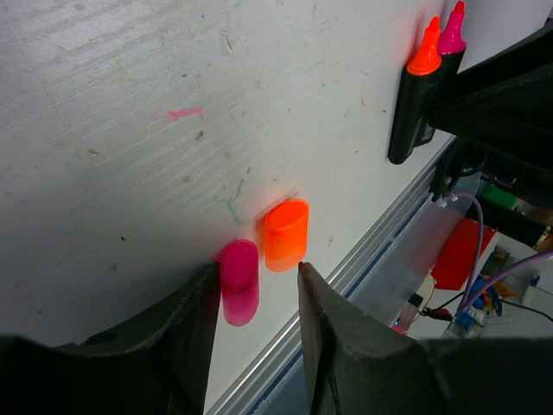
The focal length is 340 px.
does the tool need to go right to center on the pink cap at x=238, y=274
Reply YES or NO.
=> NO
